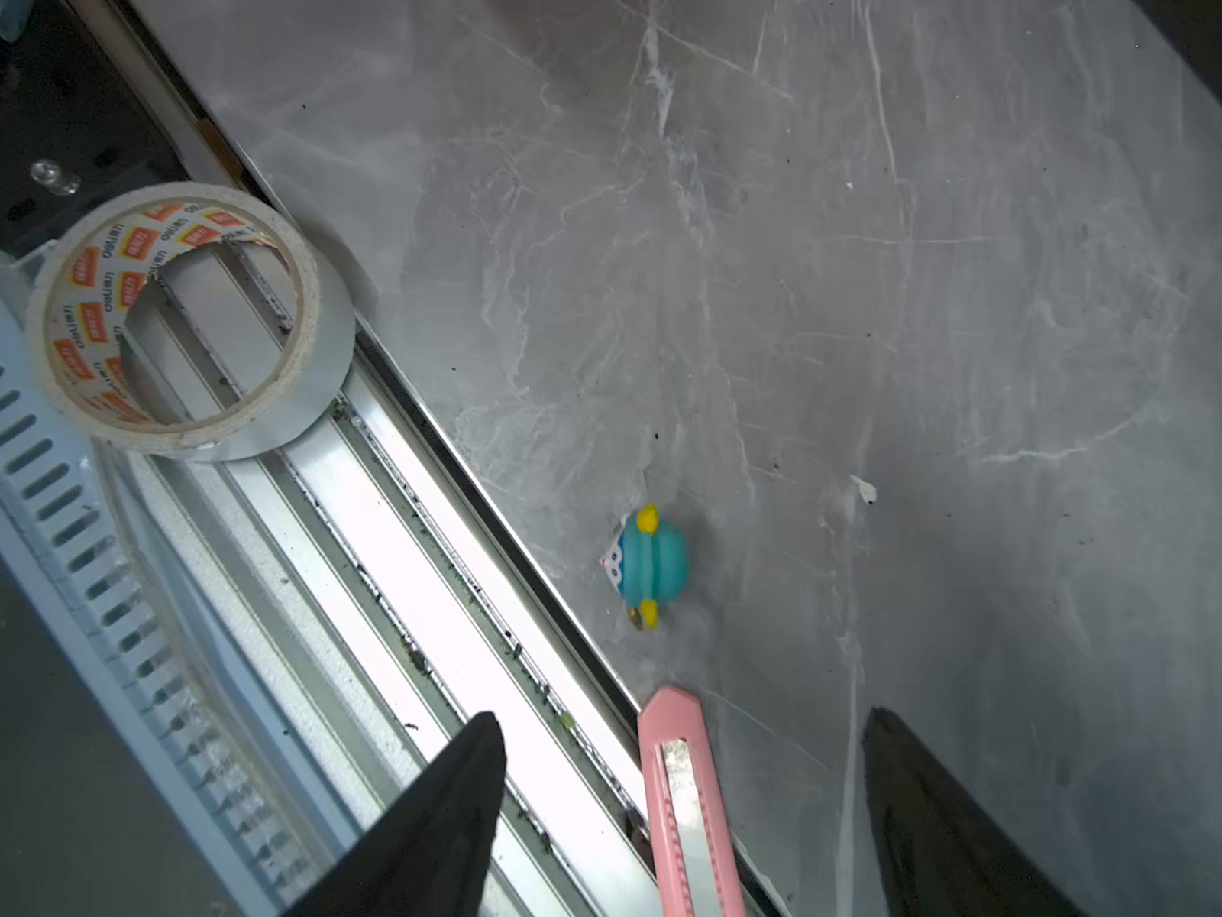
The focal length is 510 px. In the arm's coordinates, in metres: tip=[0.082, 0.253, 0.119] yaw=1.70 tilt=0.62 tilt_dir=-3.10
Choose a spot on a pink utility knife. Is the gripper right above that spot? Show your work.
Pink utility knife: pixel (683, 801)
Spot straight below the gripper: (669, 632)
Offset right in the image ~ 0.006 m
Offset up in the image ~ -0.055 m
Image right, in the arm's axes = (cos(yaw), sin(yaw)) = (cos(1.70), sin(1.70)) = (-0.129, 0.992)
Image up, in the arm's axes = (-sin(yaw), cos(yaw)) = (-0.992, -0.129)
Move = offset right * image right + offset up * image up = 0.006 * (-0.129, 0.992) + (-0.055) * (-0.992, -0.129) = (0.054, 0.013) m
Goal = tip + move = (0.082, 0.253) + (0.054, 0.013) = (0.136, 0.266) m
Distance to move = sqrt(0.054**2 + 0.013**2) = 0.056 m
Lined up (within 0.02 m)? 0.056 >= 0.02, so no
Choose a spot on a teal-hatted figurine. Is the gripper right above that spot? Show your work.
Teal-hatted figurine: pixel (651, 567)
Spot straight below the gripper: (669, 632)
Offset right in the image ~ -0.008 m
Offset up in the image ~ 0.026 m
Image right, in the arm's axes = (cos(yaw), sin(yaw)) = (cos(1.70), sin(1.70)) = (-0.129, 0.992)
Image up, in the arm's axes = (-sin(yaw), cos(yaw)) = (-0.992, -0.129)
Move = offset right * image right + offset up * image up = -0.008 * (-0.129, 0.992) + 0.026 * (-0.992, -0.129) = (-0.025, -0.011) m
Goal = tip + move = (0.082, 0.253) + (-0.025, -0.011) = (0.057, 0.242) m
Distance to move = sqrt((-0.025)**2 + (-0.011)**2) = 0.027 m
Lined up (within 0.02 m)? 0.027 >= 0.02, so no
